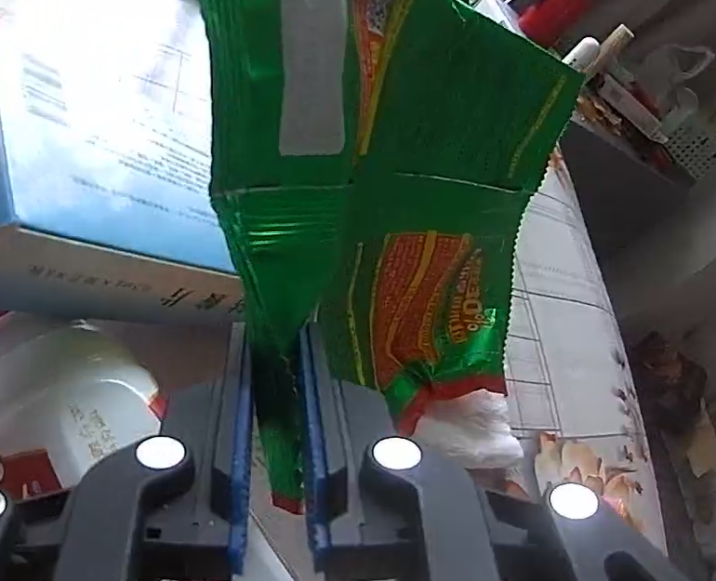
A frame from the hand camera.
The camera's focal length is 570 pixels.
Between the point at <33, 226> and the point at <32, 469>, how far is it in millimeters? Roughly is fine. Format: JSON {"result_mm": 58}
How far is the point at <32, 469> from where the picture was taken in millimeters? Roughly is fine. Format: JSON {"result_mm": 113}
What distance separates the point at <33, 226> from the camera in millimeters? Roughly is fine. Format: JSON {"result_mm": 99}
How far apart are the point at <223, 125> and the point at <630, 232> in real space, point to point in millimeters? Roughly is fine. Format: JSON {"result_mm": 1314}
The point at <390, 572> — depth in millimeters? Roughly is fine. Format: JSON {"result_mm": 74}
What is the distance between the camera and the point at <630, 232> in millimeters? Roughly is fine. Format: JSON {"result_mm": 1226}
